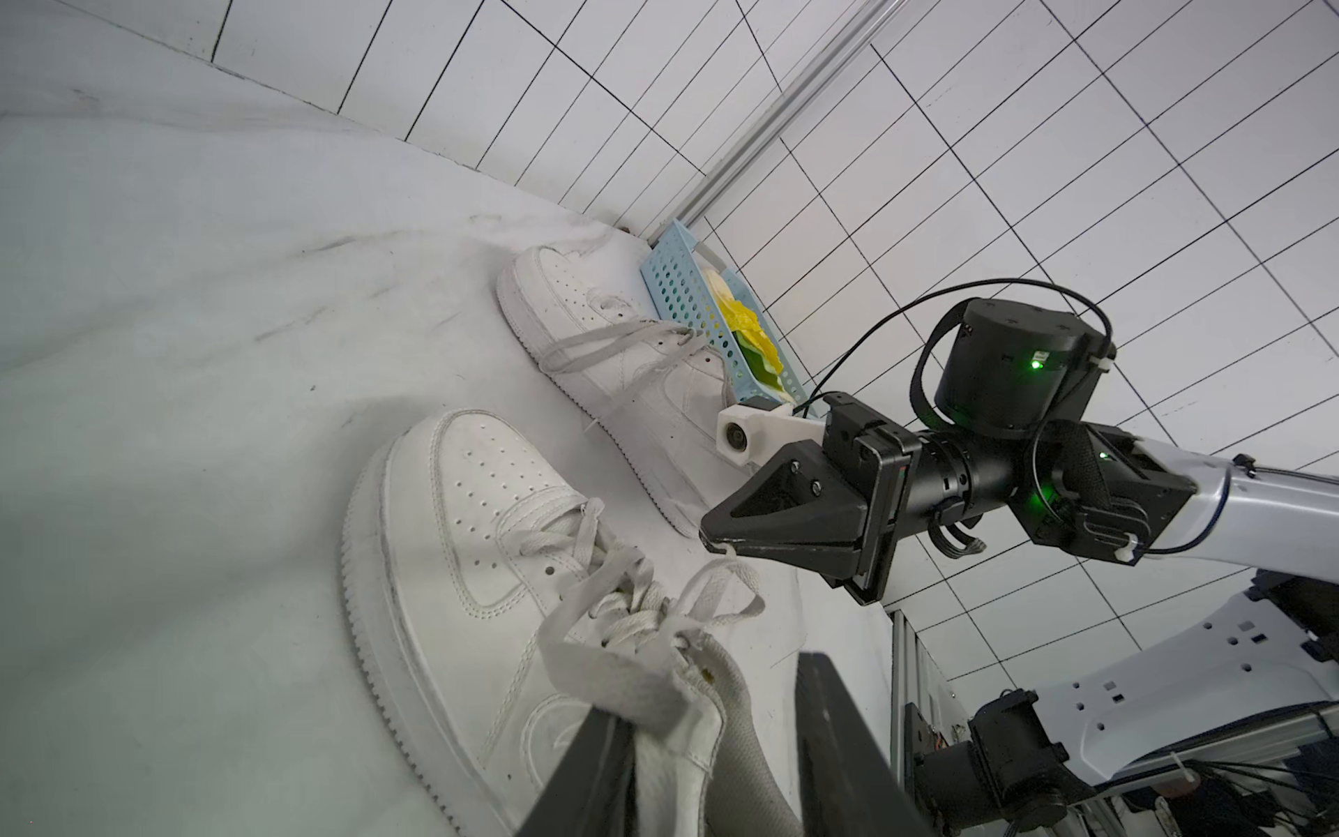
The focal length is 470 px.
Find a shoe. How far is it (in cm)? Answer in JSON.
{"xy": [634, 367], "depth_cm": 36.0}
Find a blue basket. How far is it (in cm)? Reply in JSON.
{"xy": [671, 274], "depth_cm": 61.9}
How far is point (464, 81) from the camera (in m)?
0.405
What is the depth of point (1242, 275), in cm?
53.7
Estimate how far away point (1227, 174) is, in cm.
53.0
